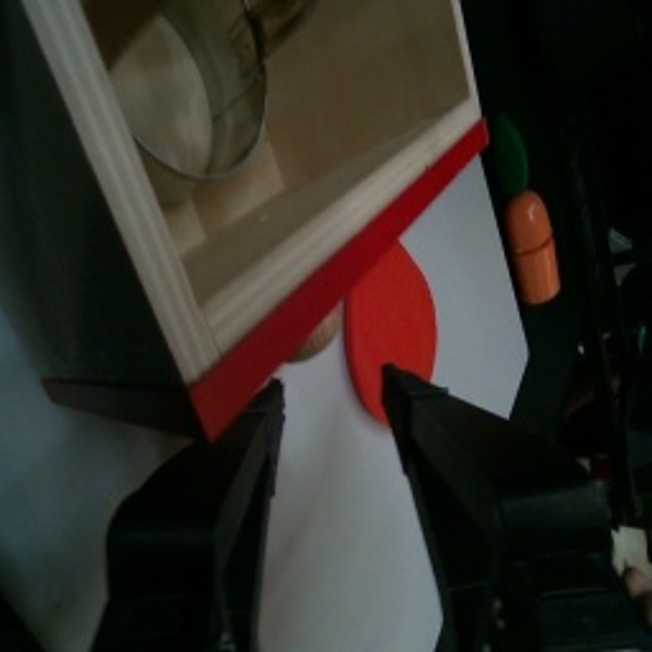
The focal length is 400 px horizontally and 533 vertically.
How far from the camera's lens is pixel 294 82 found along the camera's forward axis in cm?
14.0

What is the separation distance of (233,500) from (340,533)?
0.349ft

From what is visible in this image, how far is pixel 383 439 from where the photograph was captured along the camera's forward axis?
8.15 inches

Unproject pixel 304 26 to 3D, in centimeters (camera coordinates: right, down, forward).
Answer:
(-0.8, -7.6, 13.1)

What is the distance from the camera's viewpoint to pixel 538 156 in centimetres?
46.3

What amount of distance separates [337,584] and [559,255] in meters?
0.448

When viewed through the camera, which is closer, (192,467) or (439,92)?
(192,467)

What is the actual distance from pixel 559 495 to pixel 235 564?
78 mm

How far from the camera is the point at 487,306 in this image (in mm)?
317

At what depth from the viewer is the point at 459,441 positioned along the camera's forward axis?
9.0 cm

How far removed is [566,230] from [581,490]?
533 millimetres

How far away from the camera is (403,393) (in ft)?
0.416

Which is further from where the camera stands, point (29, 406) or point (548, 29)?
point (548, 29)

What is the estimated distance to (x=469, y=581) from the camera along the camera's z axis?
0.101 meters

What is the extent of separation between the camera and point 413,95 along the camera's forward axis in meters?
0.114

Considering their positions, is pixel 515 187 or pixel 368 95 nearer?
pixel 368 95

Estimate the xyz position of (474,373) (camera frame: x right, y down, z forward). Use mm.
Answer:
(108, 23, 293)

